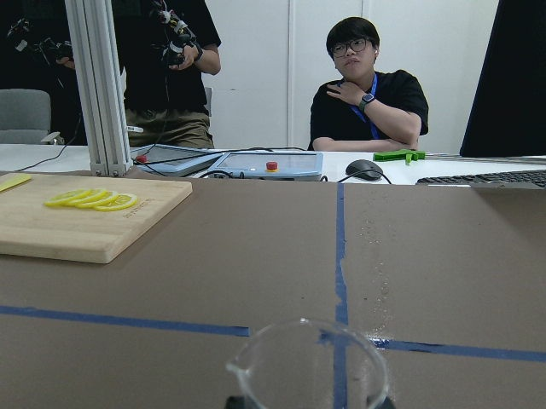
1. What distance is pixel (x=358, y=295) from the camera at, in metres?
0.353 m.
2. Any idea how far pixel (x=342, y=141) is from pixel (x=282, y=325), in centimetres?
127.0 cm.
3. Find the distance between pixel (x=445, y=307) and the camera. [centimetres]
33.6 cm.
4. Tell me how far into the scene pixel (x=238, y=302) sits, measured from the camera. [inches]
13.6 in.
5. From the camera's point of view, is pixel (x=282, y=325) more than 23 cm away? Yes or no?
Yes.
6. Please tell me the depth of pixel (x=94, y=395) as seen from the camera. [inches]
9.8 in.
